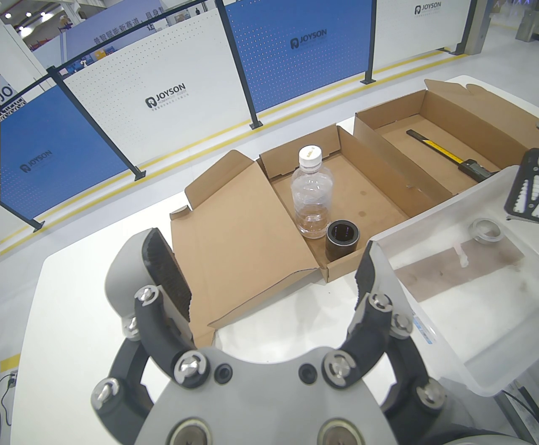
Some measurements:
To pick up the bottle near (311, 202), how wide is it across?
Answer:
6.5 centimetres
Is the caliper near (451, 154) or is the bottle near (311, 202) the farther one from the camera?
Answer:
the caliper
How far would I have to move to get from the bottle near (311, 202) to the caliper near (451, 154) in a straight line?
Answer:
38.8 centimetres
